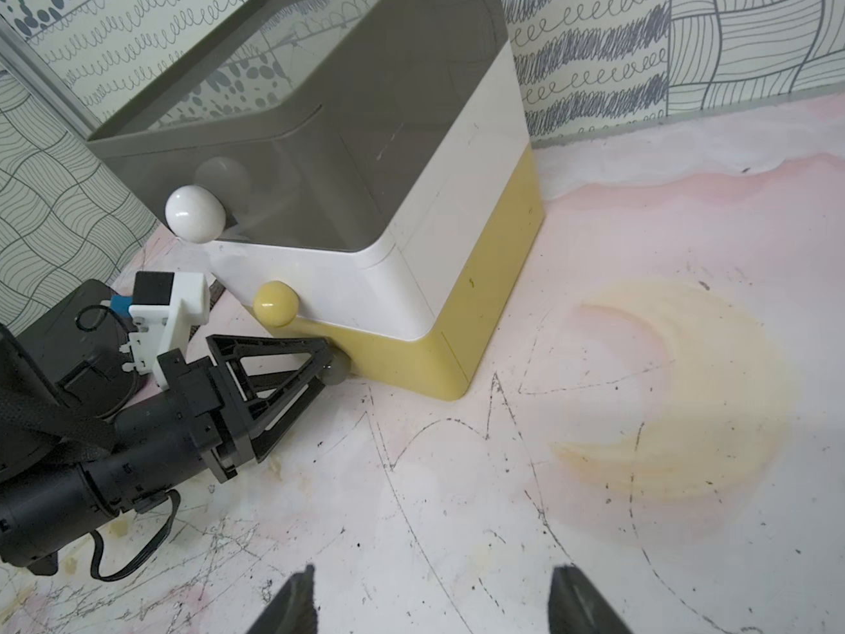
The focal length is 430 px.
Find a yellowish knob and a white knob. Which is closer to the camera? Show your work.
Yellowish knob: pixel (275, 304), depth ~ 27.8 cm
White knob: pixel (193, 207), depth ~ 22.7 cm
Compare the depths: 22.7 < 27.8
Closer to the camera: white knob
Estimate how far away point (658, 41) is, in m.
0.392
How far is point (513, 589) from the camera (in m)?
0.241
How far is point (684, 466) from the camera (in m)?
0.243
